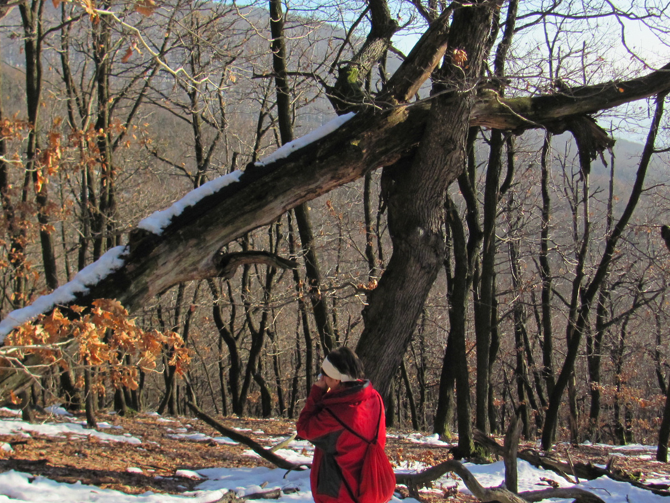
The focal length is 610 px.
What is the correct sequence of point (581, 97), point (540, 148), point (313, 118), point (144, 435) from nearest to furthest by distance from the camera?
1. point (581, 97)
2. point (144, 435)
3. point (540, 148)
4. point (313, 118)

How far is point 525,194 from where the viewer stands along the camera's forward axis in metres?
20.1

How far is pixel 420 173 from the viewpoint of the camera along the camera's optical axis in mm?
6349

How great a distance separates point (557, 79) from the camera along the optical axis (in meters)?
6.57

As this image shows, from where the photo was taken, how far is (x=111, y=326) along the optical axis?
3.28 meters

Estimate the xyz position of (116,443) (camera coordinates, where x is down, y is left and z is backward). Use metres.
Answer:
(2.50, 2.84, -7.71)

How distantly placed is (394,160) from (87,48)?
24.2ft

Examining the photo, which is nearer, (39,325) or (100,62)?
(39,325)

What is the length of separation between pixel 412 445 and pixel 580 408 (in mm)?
22082

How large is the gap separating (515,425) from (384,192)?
2.81 m

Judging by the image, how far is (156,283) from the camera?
5.90 metres

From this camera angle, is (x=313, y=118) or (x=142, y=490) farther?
(x=313, y=118)

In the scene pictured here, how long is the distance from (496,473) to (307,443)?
2.67 metres

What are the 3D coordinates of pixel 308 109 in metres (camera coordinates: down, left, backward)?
(-4.13, 0.79, -17.58)

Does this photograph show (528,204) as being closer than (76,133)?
No

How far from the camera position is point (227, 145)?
17194 mm

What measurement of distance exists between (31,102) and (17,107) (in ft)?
48.0

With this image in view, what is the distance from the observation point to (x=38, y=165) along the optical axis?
5.67 meters

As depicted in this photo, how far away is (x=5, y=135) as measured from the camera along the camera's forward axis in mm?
5660

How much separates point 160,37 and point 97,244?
4.21m

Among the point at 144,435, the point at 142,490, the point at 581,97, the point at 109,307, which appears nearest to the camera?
the point at 109,307

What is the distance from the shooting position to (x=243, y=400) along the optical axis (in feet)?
60.0

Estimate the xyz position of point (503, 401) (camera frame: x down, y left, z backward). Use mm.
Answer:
(7097, -7930, -29360)
